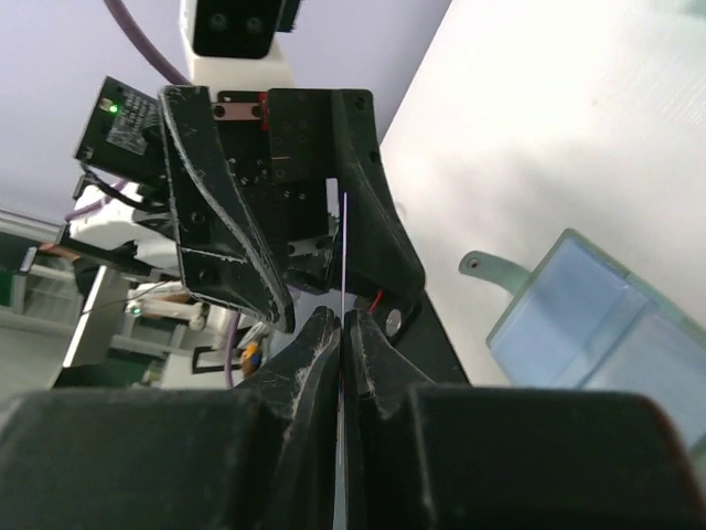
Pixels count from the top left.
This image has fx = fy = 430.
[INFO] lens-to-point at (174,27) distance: 59.0 cm
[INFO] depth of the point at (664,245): 22.6 cm
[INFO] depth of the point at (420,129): 55.1 cm
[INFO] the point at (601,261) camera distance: 25.4 cm
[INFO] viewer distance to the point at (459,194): 42.3 cm
